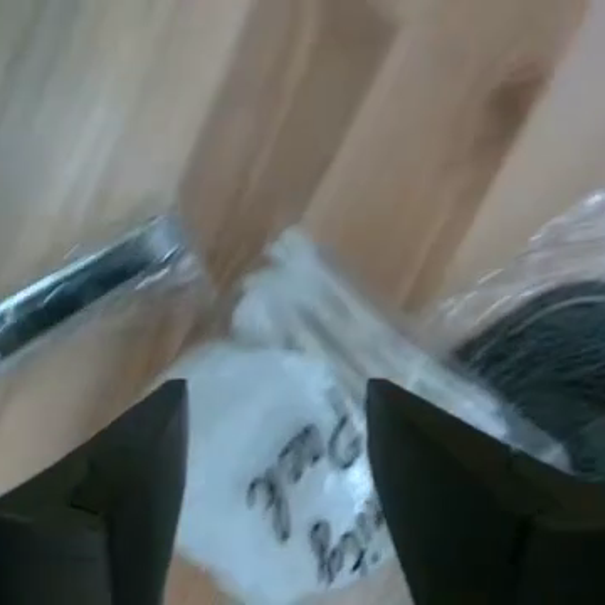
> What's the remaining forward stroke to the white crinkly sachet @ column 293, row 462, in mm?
Something like 14 millimeters.
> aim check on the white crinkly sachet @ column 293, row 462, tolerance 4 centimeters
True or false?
true
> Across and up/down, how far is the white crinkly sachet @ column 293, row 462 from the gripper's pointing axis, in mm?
It's 4 millimeters to the right and 25 millimeters down.
